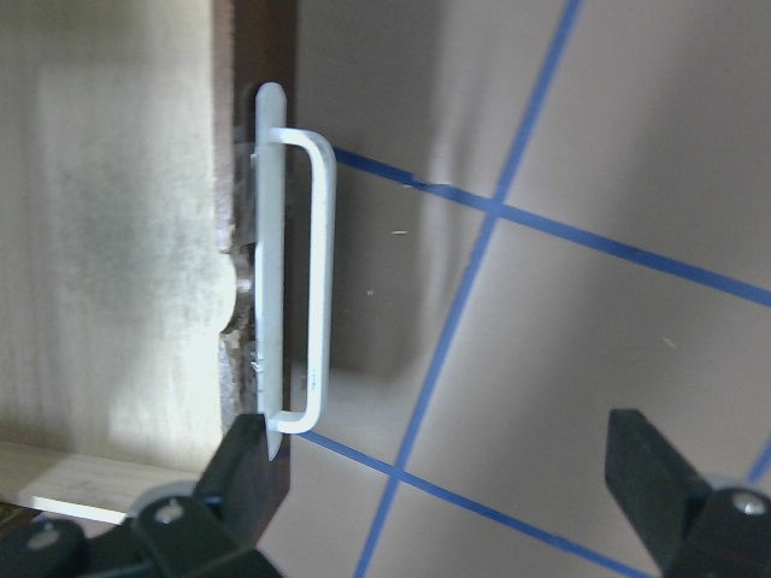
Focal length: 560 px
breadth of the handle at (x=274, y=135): 3.8 centimeters
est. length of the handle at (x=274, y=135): 16.2 centimeters
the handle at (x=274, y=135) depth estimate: 27.4 centimeters
